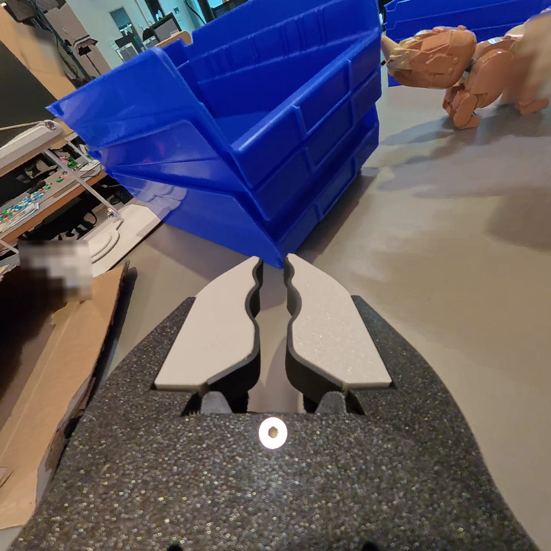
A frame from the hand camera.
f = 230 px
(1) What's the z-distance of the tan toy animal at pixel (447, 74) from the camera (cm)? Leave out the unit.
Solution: 25.2
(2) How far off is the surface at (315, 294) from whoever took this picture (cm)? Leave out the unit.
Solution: 9.6
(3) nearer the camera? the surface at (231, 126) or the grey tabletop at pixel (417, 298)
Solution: grey tabletop at pixel (417, 298)
